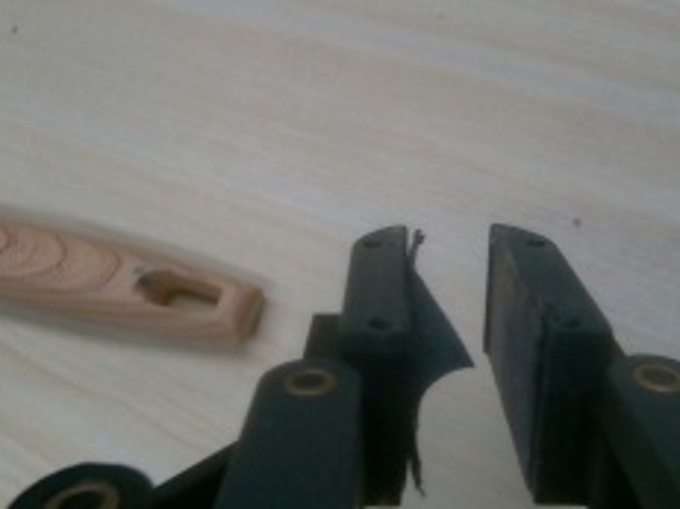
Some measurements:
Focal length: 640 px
**Say which is more distant from the camera: pixel (298, 283) or pixel (613, 501).**
Pixel (298, 283).

**Find the depth of pixel (119, 292).**
About 19.1 cm.

**Work out how far pixel (610, 239) is from the camera's viewpoint.**
About 14.8 cm.

